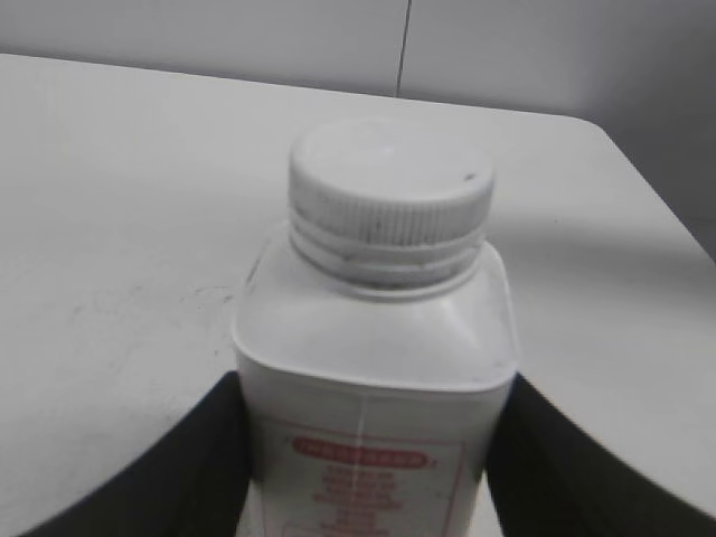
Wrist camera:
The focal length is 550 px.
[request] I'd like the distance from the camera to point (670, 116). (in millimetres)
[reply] 540 millimetres
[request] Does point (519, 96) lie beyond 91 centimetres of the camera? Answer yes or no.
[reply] No
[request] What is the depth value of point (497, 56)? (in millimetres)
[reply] 520 millimetres
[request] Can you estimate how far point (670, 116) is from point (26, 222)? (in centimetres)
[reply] 55.2 centimetres
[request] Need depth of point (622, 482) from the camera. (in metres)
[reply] 0.077 metres
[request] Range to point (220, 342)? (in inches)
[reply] 9.5 inches
